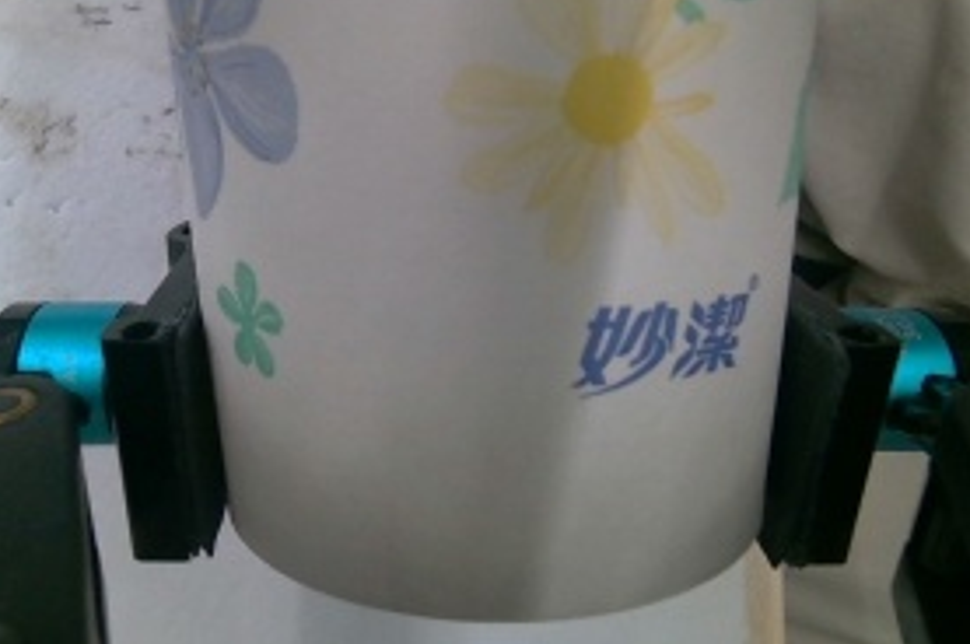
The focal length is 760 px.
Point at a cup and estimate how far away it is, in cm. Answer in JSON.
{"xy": [492, 36], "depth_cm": 4.4}
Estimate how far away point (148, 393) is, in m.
0.066
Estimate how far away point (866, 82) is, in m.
0.324
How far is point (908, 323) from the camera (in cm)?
7.3
